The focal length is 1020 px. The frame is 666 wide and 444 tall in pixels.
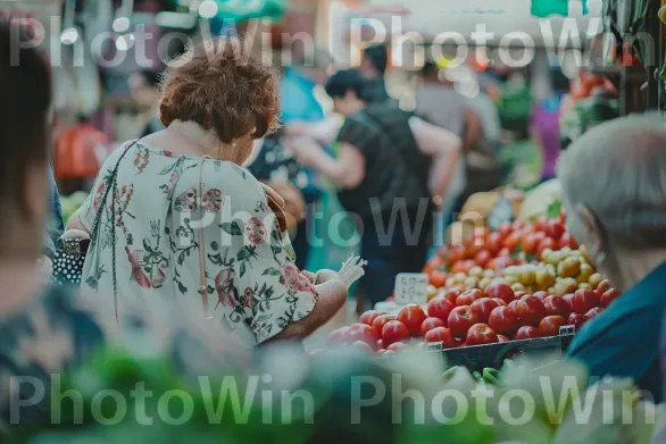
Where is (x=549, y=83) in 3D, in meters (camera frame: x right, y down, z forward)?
(1.36, -0.87, 6.41)

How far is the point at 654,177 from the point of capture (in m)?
1.44

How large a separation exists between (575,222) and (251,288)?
2.88 ft

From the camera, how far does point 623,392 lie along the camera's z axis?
4.23 feet

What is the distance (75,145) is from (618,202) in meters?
5.41

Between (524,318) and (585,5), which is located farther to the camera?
(585,5)

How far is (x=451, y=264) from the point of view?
4.83 meters

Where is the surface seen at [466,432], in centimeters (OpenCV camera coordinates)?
(15, 23, 111)

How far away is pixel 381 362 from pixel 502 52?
5734 millimetres

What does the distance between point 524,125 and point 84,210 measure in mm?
4440

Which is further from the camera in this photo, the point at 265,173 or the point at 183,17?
the point at 183,17

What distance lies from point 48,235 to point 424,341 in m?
1.17

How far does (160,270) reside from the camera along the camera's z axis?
225 cm

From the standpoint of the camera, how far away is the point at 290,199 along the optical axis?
5152 millimetres

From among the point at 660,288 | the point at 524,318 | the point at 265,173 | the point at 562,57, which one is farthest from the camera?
the point at 562,57

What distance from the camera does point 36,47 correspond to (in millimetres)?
1208

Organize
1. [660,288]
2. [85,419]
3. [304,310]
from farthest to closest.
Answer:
[304,310]
[660,288]
[85,419]

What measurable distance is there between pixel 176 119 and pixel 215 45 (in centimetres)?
20

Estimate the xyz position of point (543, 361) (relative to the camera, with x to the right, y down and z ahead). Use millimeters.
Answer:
(278, 184, 1343)

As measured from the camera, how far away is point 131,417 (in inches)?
42.1

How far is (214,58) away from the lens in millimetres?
2369

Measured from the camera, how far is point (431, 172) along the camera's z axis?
5.50 metres

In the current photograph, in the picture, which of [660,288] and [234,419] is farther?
[660,288]
